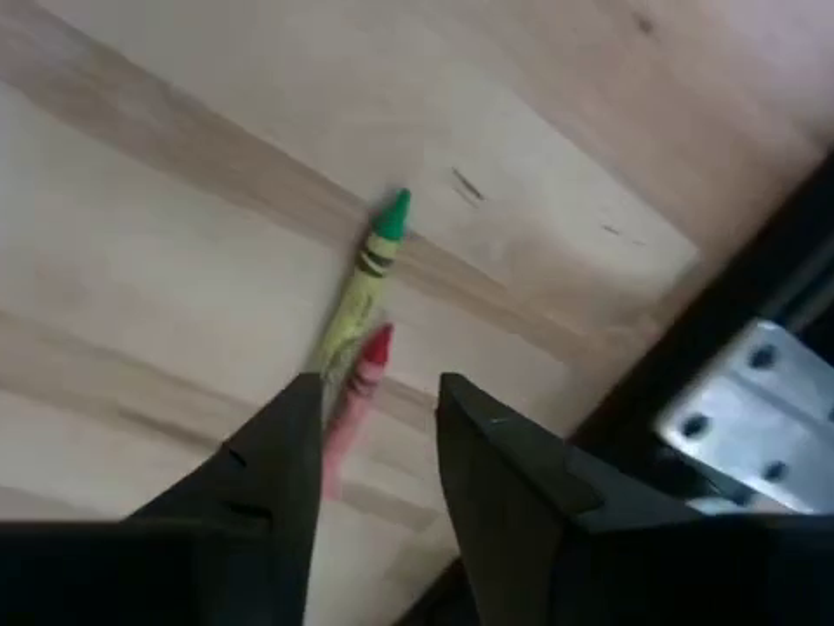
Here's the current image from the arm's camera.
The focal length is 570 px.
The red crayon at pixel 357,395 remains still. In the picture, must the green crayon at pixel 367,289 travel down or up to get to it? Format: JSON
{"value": "down"}
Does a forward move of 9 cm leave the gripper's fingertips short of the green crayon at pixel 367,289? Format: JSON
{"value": false}
